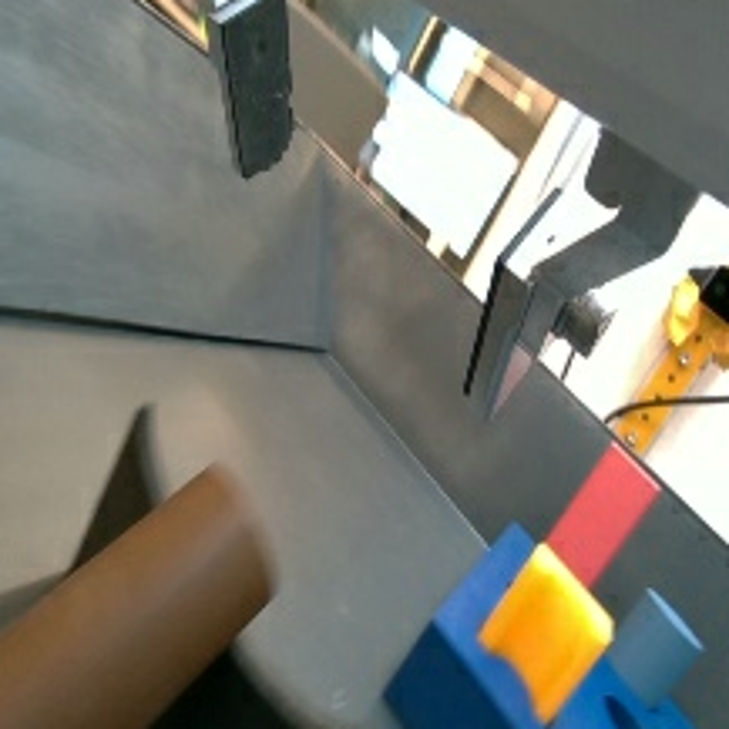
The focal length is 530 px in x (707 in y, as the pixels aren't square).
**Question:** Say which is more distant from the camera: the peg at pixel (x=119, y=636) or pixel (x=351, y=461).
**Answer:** Pixel (x=351, y=461), I'd say.

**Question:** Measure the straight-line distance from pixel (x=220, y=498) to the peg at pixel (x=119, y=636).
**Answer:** About 3.9 centimeters.

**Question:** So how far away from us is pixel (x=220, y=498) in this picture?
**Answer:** About 16.1 centimeters.

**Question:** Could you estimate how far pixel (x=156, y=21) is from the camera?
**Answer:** Its depth is about 43.5 centimeters.

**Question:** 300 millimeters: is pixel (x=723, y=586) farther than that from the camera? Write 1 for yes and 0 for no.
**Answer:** 1

